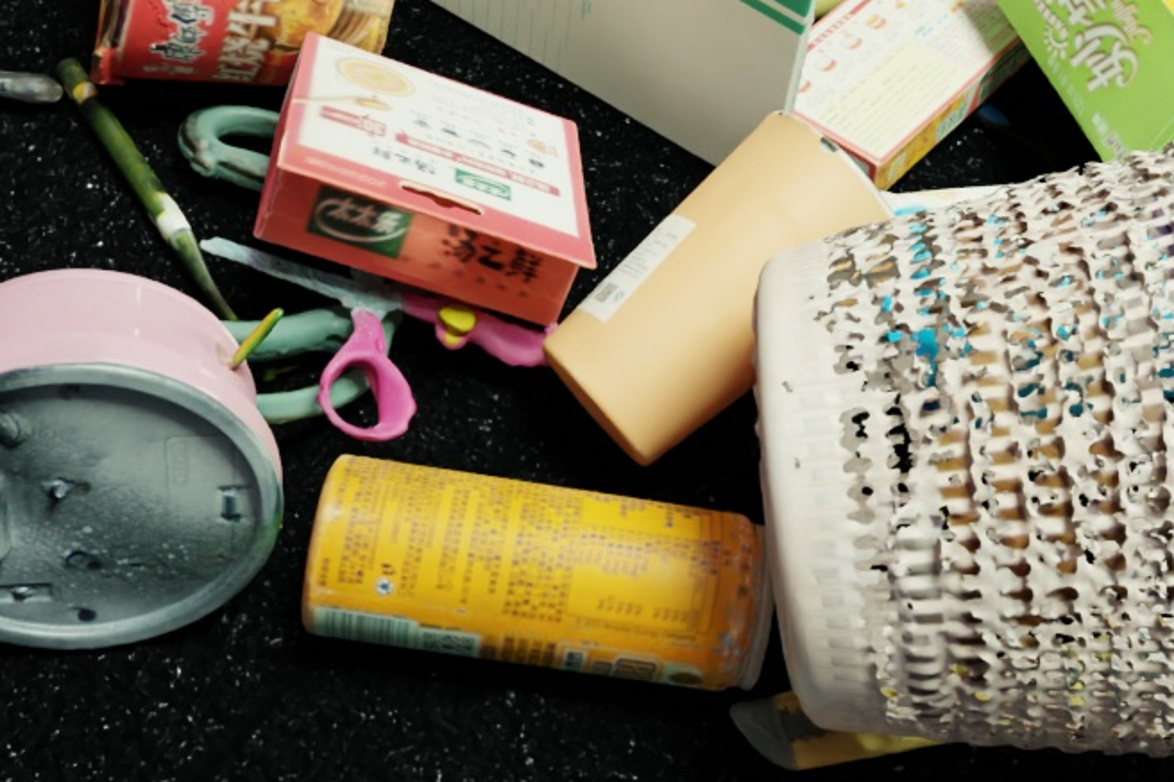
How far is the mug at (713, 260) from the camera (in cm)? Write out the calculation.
Opposite edges: (851, 157), (591, 417)
Physical span across the line of sight ≈ 13.3 cm
Apparent span = sqrt((851 - 591)^2 + (417 - 157)^2) = 368 px
Focal length ≈ 1640 px
Depth = focal length * physical span / apparent span = 1640 * 13.3 / 368 = 59.3 cm
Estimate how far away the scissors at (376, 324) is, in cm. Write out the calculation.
Opposite edges: (204, 252), (544, 337)
Physical span across the line of sight ≈ 12.5 cm
Apparent span = sqrt((544 - 204)^2 + (337 - 252)^2) = 350 px
Depth = focal length * physical span / apparent span = 1640 * 12.5 / 350 = 58.6 cm
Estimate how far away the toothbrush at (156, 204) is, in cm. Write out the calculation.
Opposite edges: (61, 61), (231, 317)
Physical span across the line of sight ≈ 11.9 cm
Apparent span = sqrt((231 - 61)^2 + (317 - 61)^2) = 307 px
Depth = focal length * physical span / apparent span = 1640 * 11.9 / 307 = 63.6 cm
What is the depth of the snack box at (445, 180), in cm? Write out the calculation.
Opposite edges: (275, 135), (591, 234)
Physical span across the line of sight ≈ 12.2 cm
Apparent span = sqrt((591 - 275)^2 + (234 - 135)^2) = 331 px
Depth = focal length * physical span / apparent span = 1640 * 12.2 / 331 = 60.4 cm
